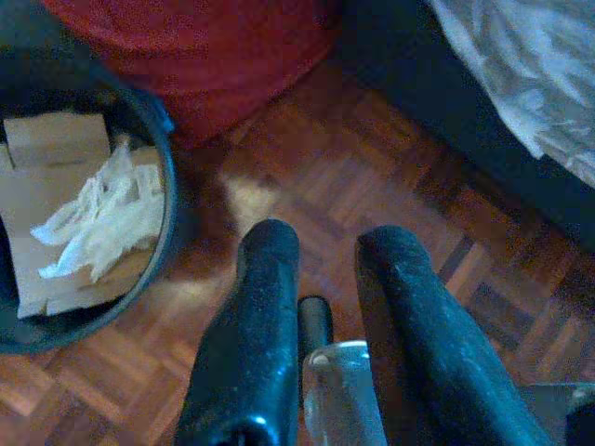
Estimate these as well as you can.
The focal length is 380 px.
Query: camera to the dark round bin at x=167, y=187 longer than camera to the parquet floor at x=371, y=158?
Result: No.
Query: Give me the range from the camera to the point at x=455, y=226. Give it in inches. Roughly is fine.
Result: 26
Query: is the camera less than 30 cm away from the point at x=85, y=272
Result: No.
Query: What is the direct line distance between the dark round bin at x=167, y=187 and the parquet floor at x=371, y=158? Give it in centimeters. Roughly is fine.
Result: 38
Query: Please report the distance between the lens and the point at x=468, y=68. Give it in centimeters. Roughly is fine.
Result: 40
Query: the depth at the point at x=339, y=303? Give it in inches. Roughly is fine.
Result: 25
